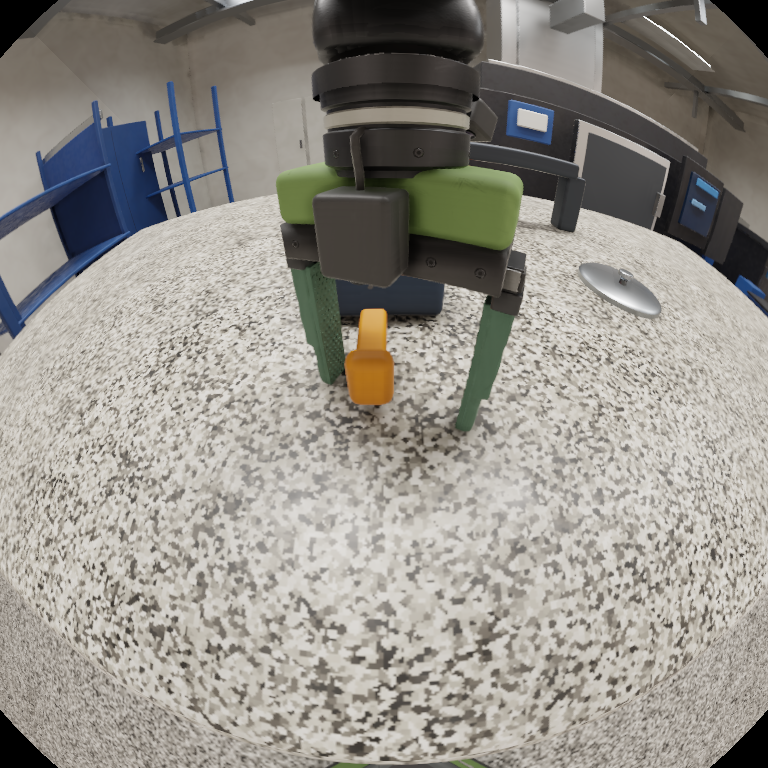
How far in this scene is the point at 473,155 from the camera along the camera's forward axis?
1.508 feet

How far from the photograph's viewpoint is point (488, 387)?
0.534ft

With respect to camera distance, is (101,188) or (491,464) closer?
(491,464)

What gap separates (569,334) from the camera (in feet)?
0.908

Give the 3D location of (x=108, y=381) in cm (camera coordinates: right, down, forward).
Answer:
(-31.1, -0.3, 24.3)

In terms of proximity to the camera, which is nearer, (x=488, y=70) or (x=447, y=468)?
(x=447, y=468)

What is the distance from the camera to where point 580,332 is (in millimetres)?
280

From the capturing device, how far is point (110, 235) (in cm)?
139.7

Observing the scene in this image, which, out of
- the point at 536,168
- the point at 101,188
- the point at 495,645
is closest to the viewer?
the point at 495,645

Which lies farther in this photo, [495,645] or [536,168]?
[536,168]

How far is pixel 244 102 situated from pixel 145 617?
6527mm

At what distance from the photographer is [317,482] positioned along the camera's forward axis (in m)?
0.176

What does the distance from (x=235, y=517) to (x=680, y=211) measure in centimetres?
314.8

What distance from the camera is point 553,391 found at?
8.76 inches

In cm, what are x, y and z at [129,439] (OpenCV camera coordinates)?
(-21.8, 4.8, 19.3)

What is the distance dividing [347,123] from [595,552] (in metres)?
0.246

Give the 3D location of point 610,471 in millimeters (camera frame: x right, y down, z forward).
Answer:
(162, 62, 168)

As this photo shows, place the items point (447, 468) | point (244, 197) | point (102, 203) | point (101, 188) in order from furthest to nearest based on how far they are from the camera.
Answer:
point (244, 197)
point (102, 203)
point (101, 188)
point (447, 468)

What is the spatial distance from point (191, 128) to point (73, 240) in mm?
4254

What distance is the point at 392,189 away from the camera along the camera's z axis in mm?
95

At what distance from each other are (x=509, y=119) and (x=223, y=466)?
2091 millimetres

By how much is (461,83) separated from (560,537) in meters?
0.224

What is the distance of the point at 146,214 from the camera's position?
2.434 meters
